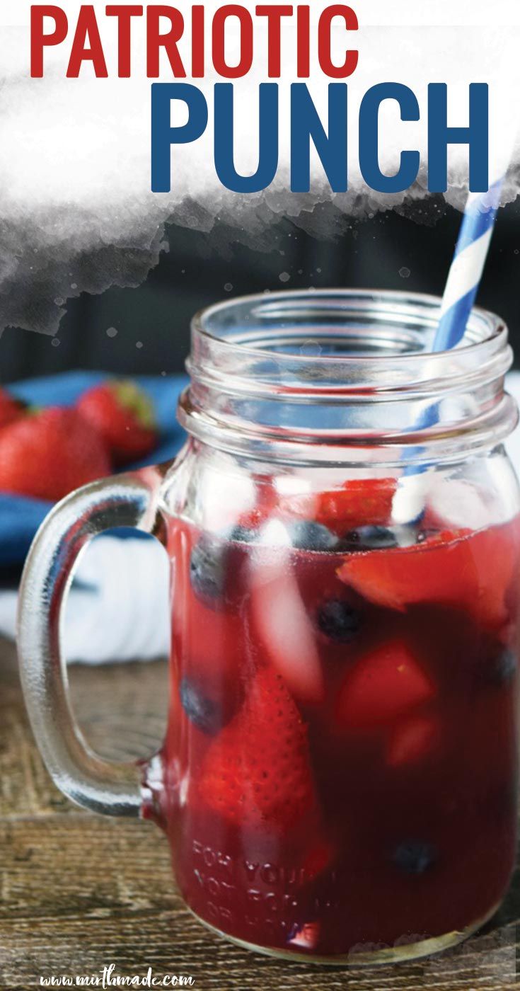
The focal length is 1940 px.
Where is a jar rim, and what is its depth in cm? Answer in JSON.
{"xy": [342, 384], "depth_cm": 40.7}
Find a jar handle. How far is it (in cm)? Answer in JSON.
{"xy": [47, 623], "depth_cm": 45.1}
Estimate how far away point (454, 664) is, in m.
0.416
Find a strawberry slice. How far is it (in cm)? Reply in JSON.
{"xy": [260, 761], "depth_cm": 41.8}
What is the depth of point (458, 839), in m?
0.426
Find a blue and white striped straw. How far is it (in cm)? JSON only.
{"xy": [452, 323], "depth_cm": 42.3}
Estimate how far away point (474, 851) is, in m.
0.430
